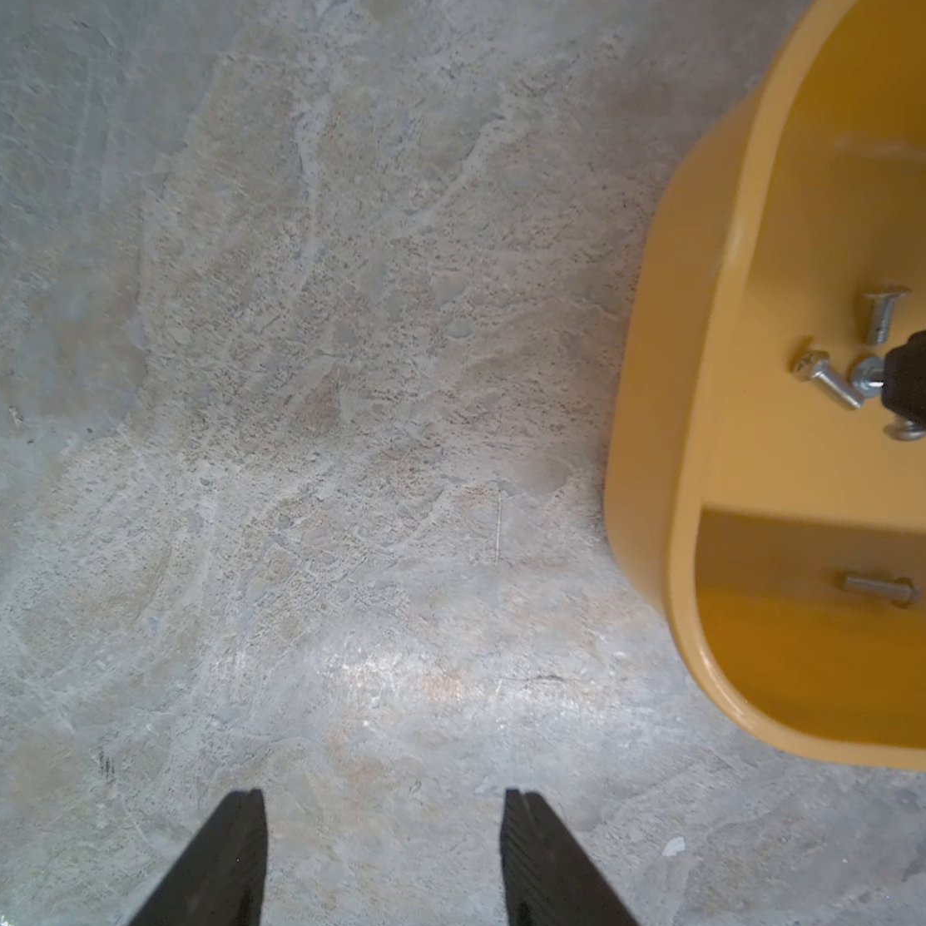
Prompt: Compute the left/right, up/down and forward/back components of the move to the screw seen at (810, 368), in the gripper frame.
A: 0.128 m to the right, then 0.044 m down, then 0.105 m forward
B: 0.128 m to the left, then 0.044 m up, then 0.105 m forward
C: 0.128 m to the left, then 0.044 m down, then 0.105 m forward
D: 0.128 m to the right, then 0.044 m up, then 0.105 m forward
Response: D

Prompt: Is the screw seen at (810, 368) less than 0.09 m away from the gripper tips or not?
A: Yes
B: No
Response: B

